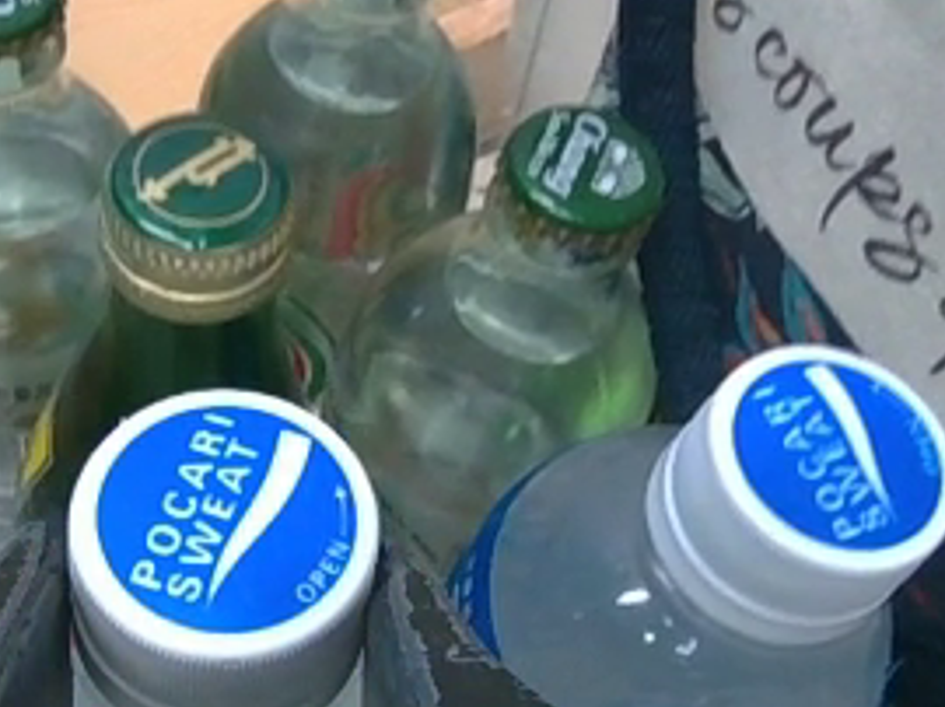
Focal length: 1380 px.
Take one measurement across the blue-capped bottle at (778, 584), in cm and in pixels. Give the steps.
Actual size ≈ 5.0 cm
Opposite edges: (598, 440), (888, 672)
Size in the image = √((888 - 598)² + (672 - 440)²) = 371 px
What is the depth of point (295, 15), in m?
0.27
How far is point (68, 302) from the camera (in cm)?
26.9
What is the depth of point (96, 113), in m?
0.27
